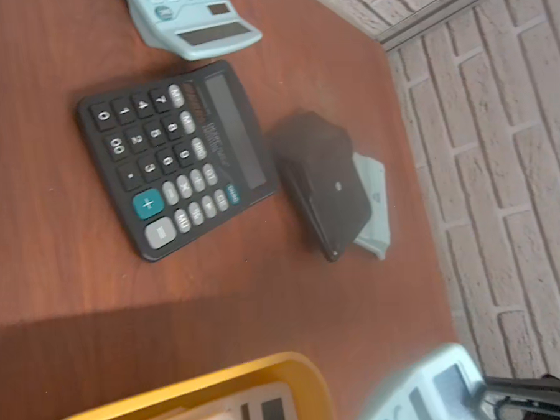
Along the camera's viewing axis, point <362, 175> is 55 cm out.
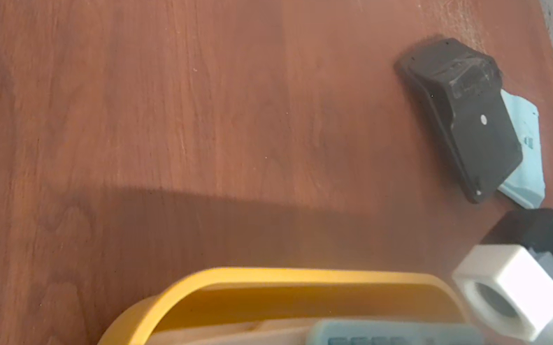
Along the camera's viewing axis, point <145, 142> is 27 cm out.
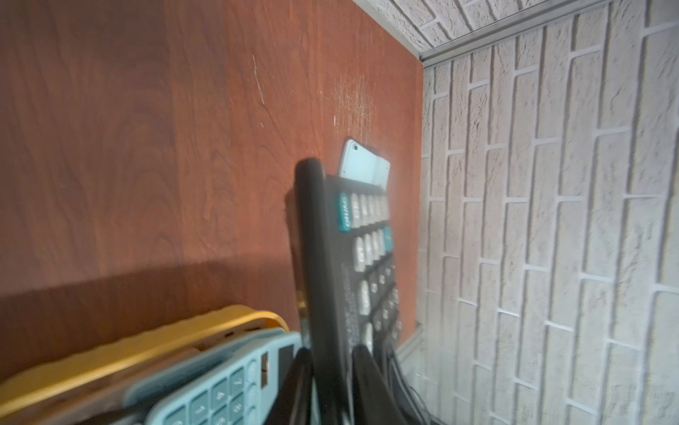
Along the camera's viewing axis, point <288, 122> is 34 cm out.
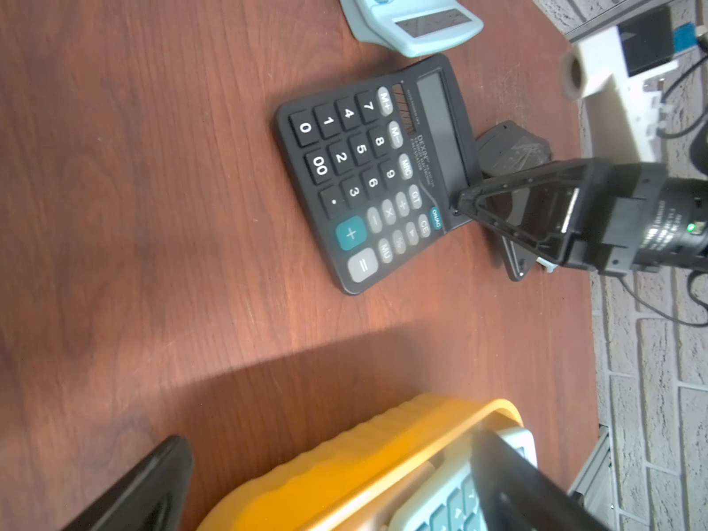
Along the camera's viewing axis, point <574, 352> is 53 cm out.
